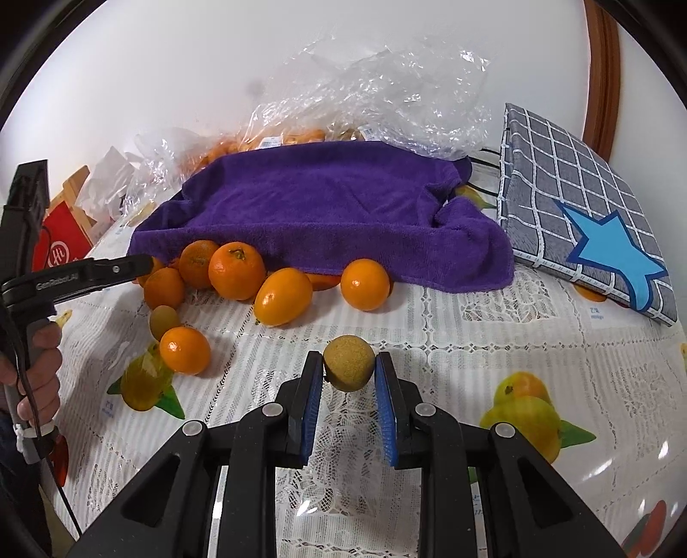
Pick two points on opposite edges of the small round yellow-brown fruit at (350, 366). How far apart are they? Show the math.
Actual size ≈ 2.6 cm
Edge pixels: (345, 334), (354, 391)
Size in the image = √((354 − 345)² + (391 − 334)²) = 58 px
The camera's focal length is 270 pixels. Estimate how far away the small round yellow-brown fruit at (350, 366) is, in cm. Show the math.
Depth = focal length × actual size / size in the image = 270 × 2.6 / 58 = 12.1 cm
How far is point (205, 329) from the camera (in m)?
0.17
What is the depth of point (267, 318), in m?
0.16
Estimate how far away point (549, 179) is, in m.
0.23
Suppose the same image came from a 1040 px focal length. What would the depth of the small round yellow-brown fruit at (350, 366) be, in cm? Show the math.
Depth = focal length × actual size / size in the image = 1040 × 2.6 / 58 = 46.6 cm
